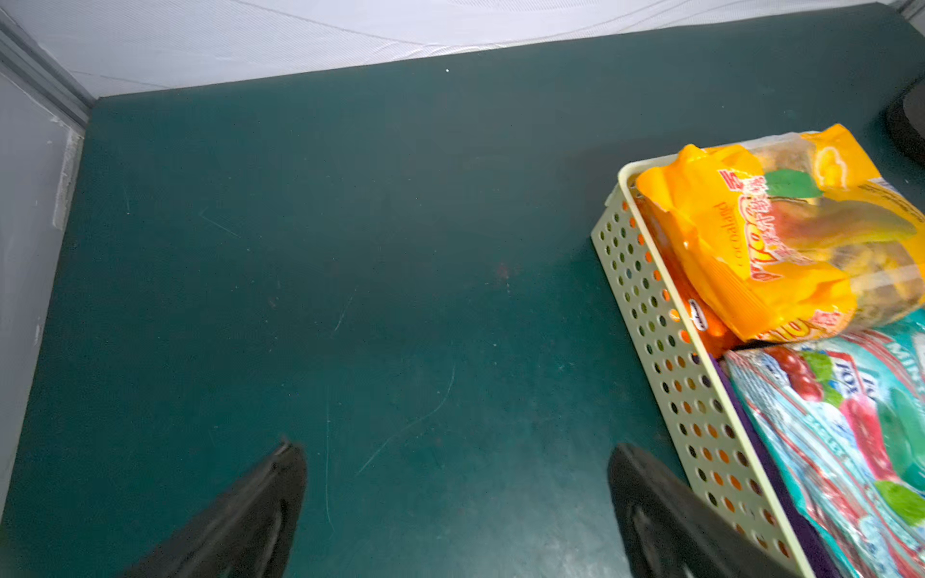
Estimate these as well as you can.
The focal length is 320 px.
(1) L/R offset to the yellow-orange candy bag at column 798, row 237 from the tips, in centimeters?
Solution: 21.7 cm to the right
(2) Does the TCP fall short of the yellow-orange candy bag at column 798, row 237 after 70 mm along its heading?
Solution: yes
